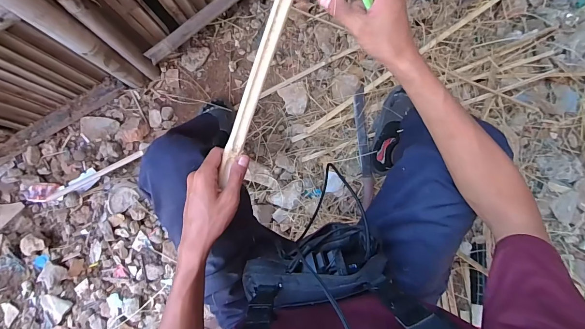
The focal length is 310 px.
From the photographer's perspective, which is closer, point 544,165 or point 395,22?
point 395,22

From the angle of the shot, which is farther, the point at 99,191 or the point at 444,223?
the point at 99,191

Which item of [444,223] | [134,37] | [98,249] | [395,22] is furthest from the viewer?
[98,249]

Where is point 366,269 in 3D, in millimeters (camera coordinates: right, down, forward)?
(109, 156, 456)

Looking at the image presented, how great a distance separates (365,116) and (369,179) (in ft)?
0.691

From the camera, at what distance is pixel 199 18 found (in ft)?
3.307

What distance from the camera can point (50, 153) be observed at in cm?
112.6

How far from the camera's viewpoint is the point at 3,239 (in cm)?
111.2

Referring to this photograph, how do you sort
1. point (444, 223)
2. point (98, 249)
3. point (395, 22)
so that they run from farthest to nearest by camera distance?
1. point (98, 249)
2. point (444, 223)
3. point (395, 22)

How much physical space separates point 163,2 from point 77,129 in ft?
1.903

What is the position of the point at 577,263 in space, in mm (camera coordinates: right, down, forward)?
(940, 326, 1012)

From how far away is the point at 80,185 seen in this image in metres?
1.114

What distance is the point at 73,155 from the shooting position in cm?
112.9

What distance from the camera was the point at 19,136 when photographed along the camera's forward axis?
111.1 cm

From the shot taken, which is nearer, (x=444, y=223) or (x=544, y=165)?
(x=444, y=223)

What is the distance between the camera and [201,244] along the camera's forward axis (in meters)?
0.410

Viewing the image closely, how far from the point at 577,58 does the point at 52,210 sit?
1881 millimetres

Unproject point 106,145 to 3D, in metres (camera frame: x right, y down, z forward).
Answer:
(-0.659, -0.066, 1.090)

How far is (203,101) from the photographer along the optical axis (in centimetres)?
110.3

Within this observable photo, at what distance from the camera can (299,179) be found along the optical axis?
1.043 metres

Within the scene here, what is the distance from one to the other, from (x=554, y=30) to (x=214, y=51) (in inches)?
45.37

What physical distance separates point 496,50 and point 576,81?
279 millimetres

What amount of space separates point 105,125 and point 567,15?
1.675 meters
